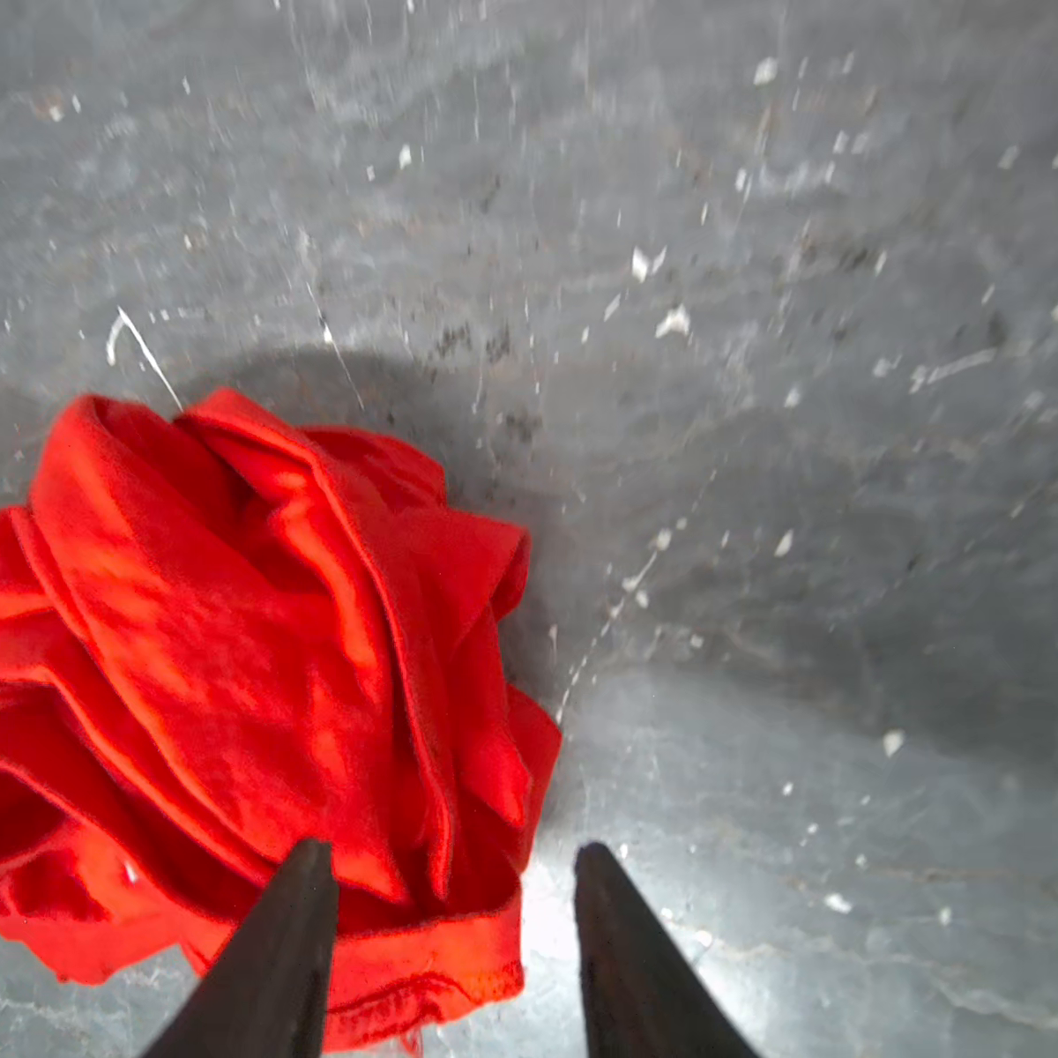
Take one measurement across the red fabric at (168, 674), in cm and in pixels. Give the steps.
Actual size ≈ 19.3 cm
Opposite edges: (103, 980), (229, 391)
Size in the image = √((229 − 103)² + (980 − 391)²) = 602 px
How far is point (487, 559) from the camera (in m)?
0.187
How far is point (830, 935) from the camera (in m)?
0.174
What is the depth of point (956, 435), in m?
0.179
